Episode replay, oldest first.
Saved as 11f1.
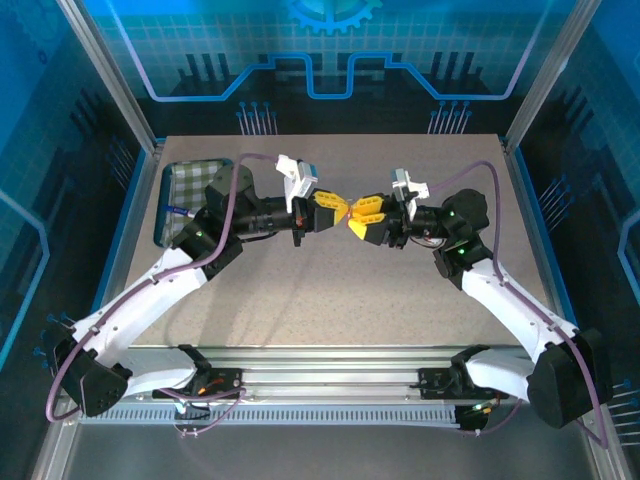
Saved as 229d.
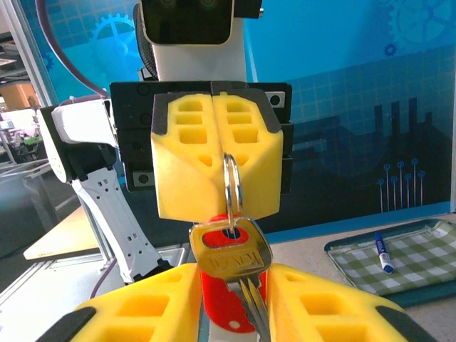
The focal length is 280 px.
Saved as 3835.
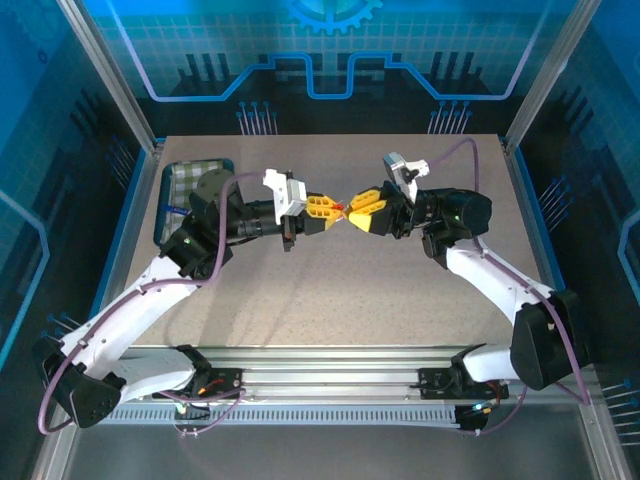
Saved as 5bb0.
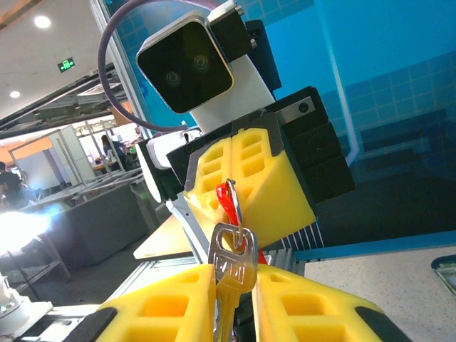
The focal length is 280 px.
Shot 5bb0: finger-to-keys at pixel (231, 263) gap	0.005 m
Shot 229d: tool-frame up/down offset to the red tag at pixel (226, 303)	down by 0.007 m
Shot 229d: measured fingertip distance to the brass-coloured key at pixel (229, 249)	0.015 m
